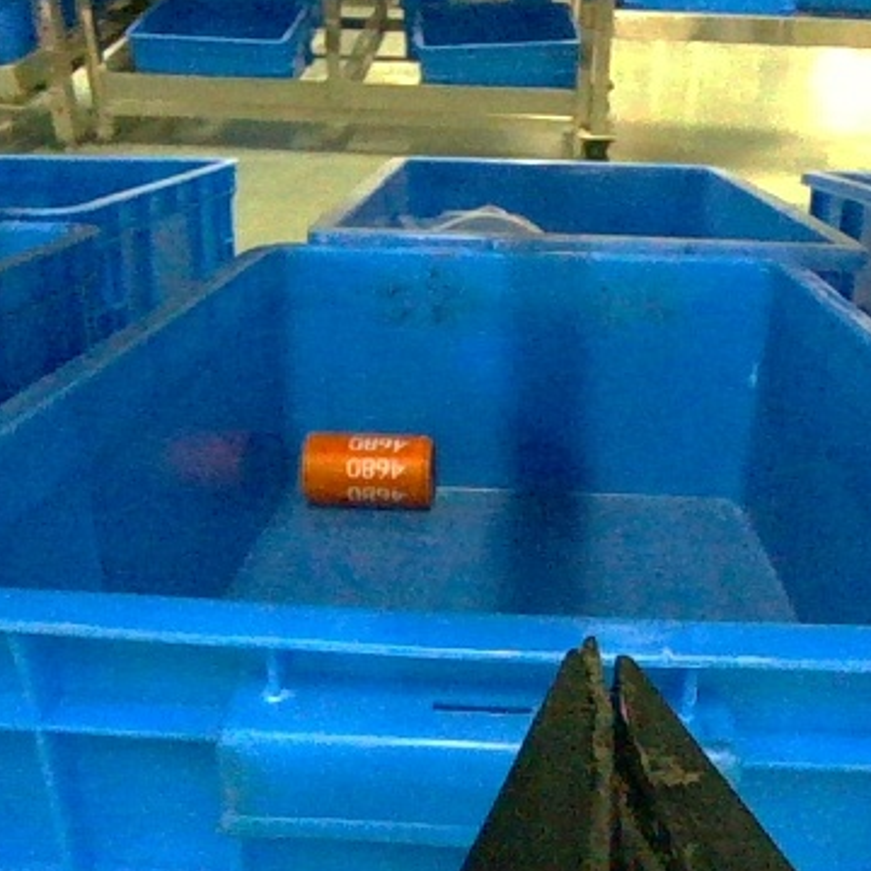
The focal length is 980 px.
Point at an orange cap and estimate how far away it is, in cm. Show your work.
Position in the image: (366, 465)
Edges: (301, 471), (434, 471)
Size in the image = 434 - 301 = 133 px
True size: about 8.1 cm
Distance from the camera = focal length * true size / size in the image = 980 * 8.1 / 133 = 59.7 cm
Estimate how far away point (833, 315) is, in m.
0.46
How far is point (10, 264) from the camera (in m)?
0.51
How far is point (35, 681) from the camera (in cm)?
20.1
